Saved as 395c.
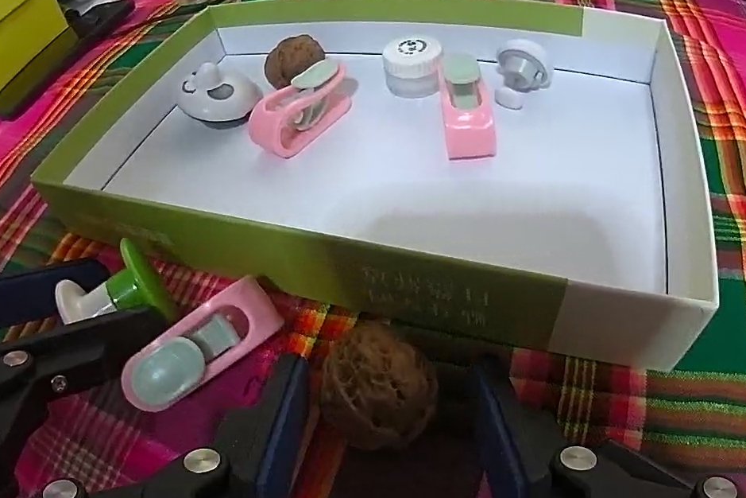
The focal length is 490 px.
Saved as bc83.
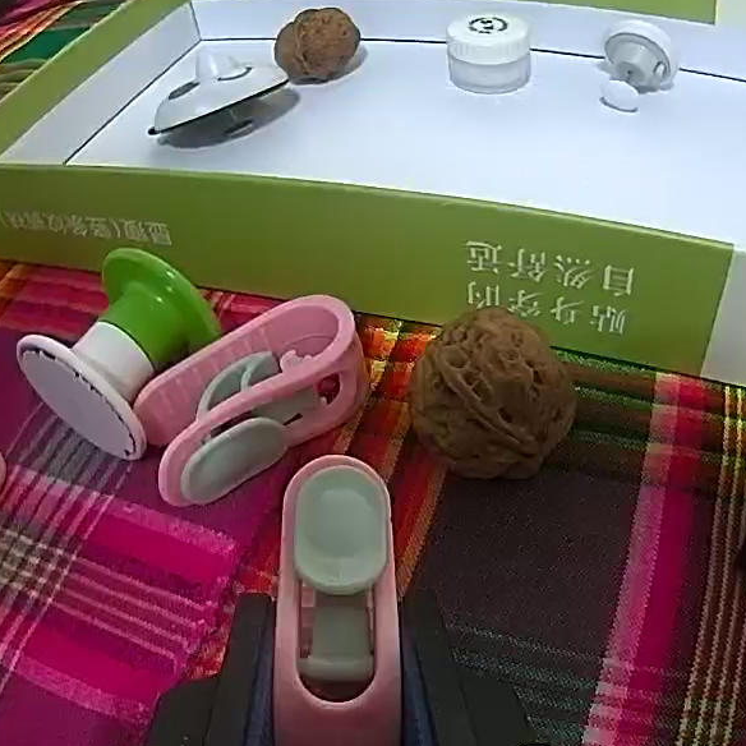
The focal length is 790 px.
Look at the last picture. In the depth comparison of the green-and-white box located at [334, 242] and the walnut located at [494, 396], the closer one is the walnut.
